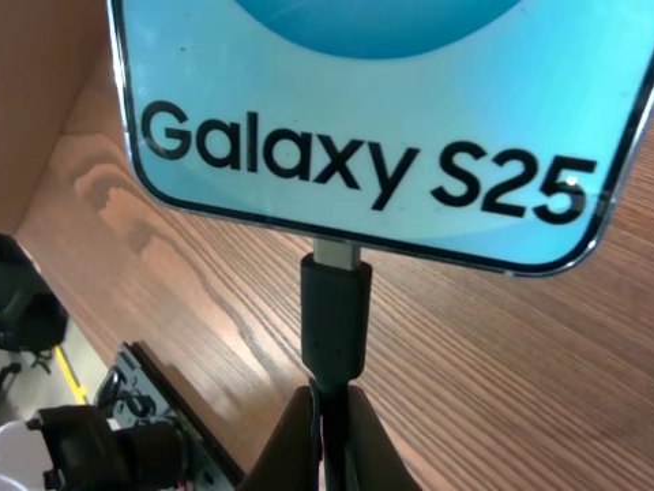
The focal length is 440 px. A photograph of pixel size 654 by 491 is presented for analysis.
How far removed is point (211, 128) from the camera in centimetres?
6.1

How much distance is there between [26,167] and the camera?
71.6cm

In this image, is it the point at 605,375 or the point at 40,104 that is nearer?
the point at 605,375

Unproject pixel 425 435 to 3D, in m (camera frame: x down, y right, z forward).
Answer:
(0.146, 0.076, 0.337)

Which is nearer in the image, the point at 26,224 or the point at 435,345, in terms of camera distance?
the point at 435,345

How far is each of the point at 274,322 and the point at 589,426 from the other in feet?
0.884

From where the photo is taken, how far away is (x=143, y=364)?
1.624 feet

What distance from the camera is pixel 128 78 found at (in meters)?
0.061

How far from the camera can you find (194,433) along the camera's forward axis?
1.413ft

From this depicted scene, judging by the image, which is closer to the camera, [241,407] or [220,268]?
[241,407]

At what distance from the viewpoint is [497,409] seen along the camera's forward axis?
31.4cm

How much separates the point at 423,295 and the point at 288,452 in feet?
1.002

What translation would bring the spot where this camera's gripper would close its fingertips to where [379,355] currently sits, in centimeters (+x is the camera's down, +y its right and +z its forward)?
(5.7, 4.3, 27.4)

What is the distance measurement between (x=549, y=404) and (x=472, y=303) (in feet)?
0.280

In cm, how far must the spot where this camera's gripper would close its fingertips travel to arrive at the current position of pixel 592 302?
26.9

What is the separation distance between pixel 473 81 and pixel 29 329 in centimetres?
219.4

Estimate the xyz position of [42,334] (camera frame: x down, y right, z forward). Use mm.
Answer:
(379, -1206, 1874)

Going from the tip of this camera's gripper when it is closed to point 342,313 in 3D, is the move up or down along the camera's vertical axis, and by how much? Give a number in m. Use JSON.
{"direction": "up", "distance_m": 0.022}

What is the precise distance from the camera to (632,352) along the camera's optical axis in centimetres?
27.9

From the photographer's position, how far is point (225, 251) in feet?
1.584

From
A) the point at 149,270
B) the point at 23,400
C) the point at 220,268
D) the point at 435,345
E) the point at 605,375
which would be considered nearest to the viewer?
the point at 605,375

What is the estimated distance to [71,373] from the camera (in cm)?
189.8

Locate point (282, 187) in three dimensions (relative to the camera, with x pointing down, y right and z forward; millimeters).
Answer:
(-8, -6, 63)

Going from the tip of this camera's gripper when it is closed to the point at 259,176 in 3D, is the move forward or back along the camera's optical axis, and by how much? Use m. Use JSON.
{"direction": "back", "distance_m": 0.032}

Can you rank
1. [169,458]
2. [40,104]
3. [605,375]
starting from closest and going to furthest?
[605,375], [169,458], [40,104]

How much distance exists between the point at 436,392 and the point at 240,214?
1.024 feet

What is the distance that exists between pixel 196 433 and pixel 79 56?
605mm
